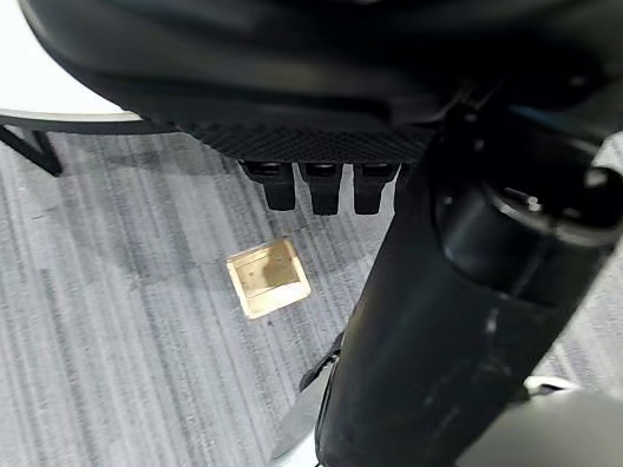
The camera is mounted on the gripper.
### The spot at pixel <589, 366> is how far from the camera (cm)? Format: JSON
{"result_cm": 56.7}

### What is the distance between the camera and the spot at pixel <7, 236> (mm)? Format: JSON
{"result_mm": 662}

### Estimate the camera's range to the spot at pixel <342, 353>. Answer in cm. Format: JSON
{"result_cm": 7.6}

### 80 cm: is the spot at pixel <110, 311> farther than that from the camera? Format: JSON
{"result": false}

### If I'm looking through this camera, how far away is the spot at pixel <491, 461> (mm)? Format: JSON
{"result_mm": 70}

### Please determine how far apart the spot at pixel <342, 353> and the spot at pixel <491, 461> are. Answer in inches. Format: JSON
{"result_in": 1.6}

